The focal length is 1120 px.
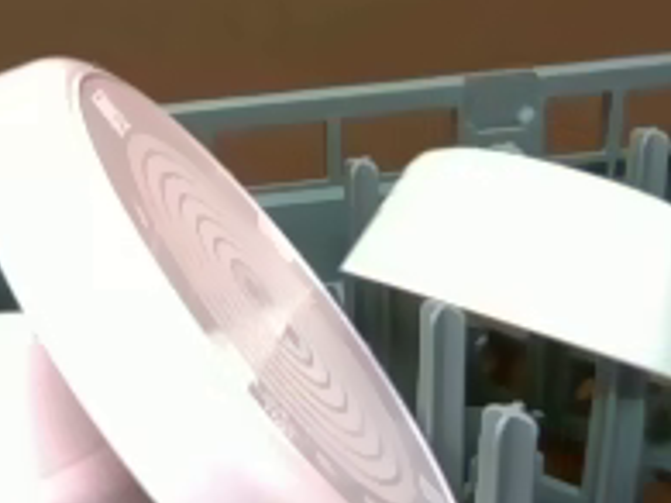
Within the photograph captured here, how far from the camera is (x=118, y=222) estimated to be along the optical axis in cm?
21.2

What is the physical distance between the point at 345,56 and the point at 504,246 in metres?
0.297

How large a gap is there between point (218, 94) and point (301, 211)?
0.514ft

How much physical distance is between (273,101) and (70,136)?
0.229 metres

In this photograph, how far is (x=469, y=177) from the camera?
355 mm

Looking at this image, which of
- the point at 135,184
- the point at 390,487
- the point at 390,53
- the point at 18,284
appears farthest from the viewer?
the point at 390,53

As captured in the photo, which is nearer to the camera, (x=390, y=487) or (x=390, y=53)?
(x=390, y=487)

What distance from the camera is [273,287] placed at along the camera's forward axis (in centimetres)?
29.8

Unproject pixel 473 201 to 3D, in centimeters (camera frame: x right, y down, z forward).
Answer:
(3.8, -1.5, 34.6)

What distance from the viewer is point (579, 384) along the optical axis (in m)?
0.430

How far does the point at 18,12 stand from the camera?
1.865 feet

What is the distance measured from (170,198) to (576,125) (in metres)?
0.284

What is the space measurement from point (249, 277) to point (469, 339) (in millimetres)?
91

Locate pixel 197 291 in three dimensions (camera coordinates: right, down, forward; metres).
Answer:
(-0.029, 0.008, 0.237)

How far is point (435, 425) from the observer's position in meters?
0.343

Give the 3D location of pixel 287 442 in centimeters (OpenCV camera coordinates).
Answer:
(-1.0, 3.6, 21.2)

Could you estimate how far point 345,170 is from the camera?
471 millimetres

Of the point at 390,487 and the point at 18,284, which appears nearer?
the point at 18,284

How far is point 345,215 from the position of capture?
47.6 centimetres

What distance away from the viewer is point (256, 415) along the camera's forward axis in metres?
0.210

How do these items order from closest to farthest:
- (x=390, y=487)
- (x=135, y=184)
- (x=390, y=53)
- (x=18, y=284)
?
1. (x=18, y=284)
2. (x=135, y=184)
3. (x=390, y=487)
4. (x=390, y=53)

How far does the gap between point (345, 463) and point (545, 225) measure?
0.115 m

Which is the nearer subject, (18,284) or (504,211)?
(18,284)
